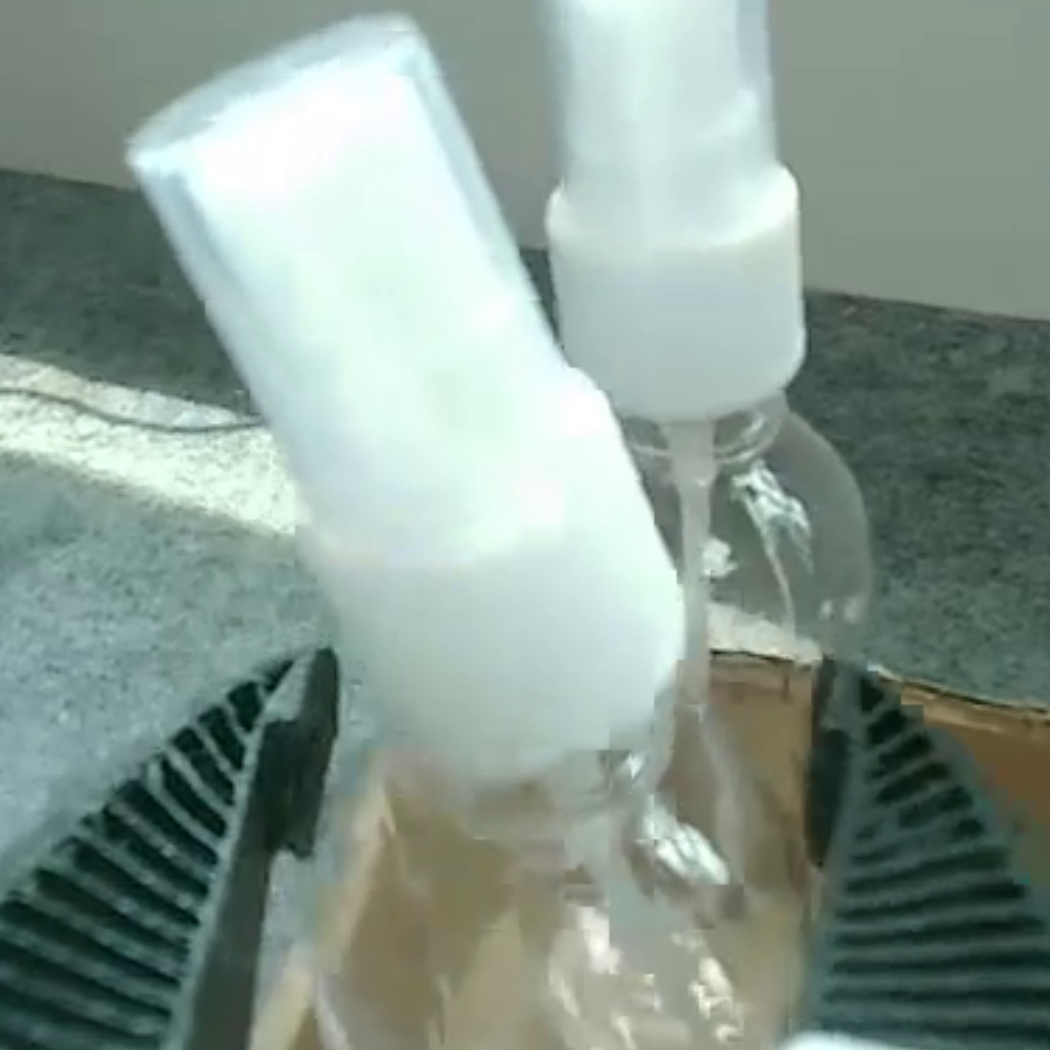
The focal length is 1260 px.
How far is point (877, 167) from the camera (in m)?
0.309
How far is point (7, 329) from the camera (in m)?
0.352
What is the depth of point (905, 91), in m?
0.296
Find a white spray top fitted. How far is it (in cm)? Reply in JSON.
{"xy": [675, 197], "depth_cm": 10.1}
